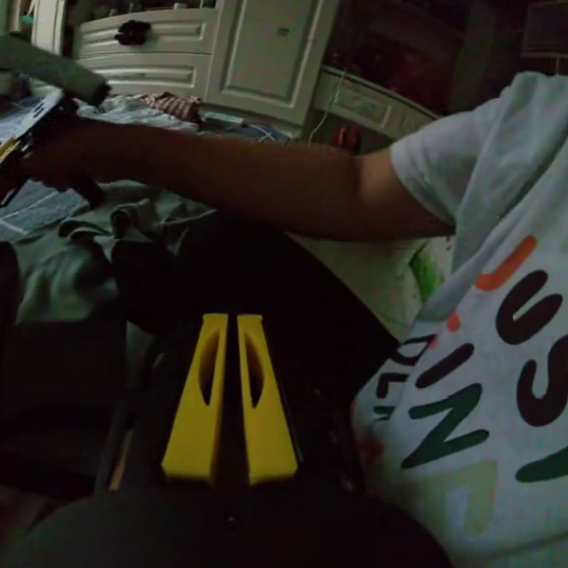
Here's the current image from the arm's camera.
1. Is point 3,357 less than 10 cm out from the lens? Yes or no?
No
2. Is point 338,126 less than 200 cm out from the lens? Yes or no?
Yes
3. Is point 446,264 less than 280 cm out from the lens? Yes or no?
Yes
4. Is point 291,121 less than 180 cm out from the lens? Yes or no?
Yes
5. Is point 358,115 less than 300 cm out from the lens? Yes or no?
Yes
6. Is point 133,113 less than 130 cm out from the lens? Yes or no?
Yes
